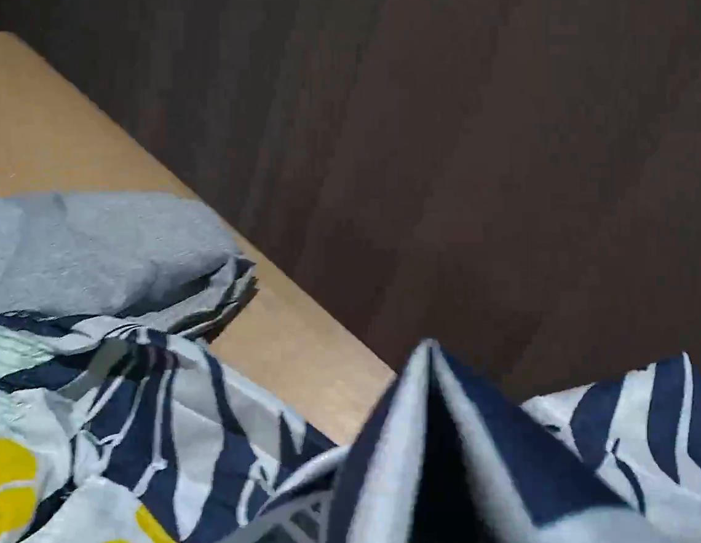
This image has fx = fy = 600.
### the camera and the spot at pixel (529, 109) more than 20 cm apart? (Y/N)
Y.

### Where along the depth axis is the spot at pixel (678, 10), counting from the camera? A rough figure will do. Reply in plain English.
Approximately 25 cm.

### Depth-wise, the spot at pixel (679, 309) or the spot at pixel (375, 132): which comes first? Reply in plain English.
The spot at pixel (679, 309).

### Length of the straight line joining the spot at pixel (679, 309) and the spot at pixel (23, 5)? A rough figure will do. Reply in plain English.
Estimated: 70 cm.

